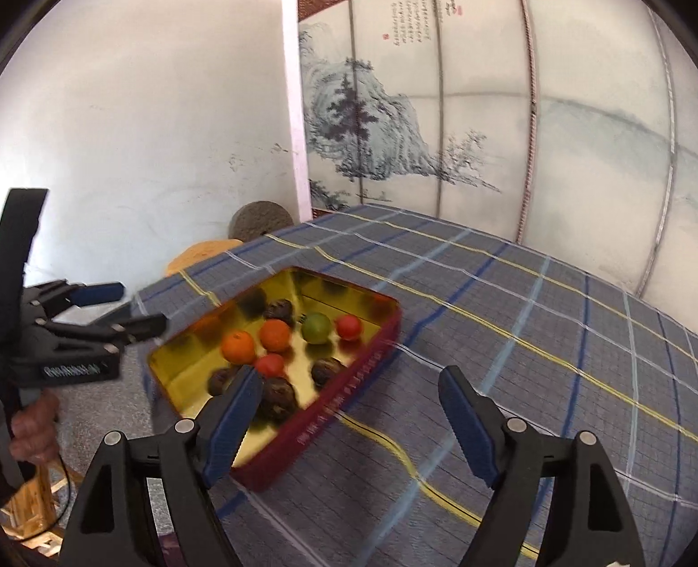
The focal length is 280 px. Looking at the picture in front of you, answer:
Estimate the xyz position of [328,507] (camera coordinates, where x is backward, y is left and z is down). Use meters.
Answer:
(-0.154, 0.015, 0.165)

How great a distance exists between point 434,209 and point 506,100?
2.127 feet

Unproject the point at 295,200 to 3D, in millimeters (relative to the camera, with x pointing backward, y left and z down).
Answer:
(-1937, 390, -608)

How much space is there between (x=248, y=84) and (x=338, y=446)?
191.6cm

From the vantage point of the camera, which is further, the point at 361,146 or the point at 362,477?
the point at 361,146

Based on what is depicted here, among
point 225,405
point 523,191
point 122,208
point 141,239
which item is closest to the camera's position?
point 225,405

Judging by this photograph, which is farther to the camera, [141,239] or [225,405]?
[141,239]

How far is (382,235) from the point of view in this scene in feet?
1.94

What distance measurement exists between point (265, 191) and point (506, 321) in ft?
5.75

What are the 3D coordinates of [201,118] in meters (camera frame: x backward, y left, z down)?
(-1.256, 0.870, -0.990)

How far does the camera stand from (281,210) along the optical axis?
5.854ft

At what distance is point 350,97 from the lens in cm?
127.7

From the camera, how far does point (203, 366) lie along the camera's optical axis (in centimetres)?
28.1

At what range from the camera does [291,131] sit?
1.69 m

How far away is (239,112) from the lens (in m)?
1.39

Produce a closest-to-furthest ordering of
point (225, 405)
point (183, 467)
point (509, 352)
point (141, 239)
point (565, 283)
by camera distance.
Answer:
point (183, 467) → point (225, 405) → point (509, 352) → point (565, 283) → point (141, 239)

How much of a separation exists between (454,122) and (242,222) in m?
1.32

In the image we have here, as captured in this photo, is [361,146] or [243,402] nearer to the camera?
[243,402]

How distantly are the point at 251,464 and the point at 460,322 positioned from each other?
290 mm

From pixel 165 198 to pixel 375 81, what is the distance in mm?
1323

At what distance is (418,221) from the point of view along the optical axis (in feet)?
2.21

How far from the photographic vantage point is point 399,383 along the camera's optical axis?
0.849 feet

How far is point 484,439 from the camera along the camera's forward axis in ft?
0.19
